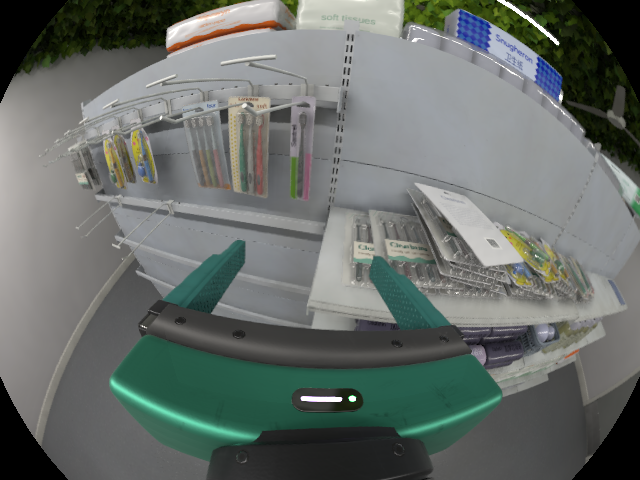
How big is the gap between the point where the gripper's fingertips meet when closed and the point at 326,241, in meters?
0.24

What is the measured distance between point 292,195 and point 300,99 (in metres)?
0.21

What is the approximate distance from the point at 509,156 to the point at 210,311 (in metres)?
0.66

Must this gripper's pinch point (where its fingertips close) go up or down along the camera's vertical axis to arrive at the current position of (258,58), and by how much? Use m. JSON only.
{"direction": "up", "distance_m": 0.166}

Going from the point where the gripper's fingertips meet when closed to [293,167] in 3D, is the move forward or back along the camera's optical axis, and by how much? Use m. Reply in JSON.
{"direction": "forward", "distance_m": 0.206}

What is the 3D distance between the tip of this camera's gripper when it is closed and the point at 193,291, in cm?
12.3

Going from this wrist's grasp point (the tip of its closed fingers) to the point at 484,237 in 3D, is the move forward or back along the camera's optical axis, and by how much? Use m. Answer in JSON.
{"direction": "forward", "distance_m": 0.093}

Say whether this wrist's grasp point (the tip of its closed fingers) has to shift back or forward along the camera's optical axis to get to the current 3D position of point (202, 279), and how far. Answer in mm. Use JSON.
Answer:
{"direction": "back", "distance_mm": 95}

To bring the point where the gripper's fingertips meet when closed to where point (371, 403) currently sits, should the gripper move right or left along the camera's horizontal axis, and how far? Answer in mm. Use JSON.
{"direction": "right", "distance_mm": 25}

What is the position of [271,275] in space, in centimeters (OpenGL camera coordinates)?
(-18.9, -13.8, -79.3)

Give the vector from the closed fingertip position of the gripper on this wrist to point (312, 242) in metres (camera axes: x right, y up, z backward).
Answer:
(-0.012, 0.012, -0.440)

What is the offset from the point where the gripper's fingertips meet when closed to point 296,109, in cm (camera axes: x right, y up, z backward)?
(-3.2, 25.6, -12.1)

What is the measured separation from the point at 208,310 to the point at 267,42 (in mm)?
511

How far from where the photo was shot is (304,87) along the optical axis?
0.32 metres

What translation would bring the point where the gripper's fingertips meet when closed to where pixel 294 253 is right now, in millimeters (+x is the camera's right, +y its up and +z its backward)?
(-74, -25, -485)

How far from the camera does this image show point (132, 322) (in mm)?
1251

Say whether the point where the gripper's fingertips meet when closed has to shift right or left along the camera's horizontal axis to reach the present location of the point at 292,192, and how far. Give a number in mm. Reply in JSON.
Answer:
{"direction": "left", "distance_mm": 50}

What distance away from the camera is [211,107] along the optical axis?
33.4cm

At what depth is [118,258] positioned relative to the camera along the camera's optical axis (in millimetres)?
1551

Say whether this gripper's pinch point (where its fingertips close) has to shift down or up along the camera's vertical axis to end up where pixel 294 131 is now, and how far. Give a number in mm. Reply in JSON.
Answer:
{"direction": "up", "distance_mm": 225}
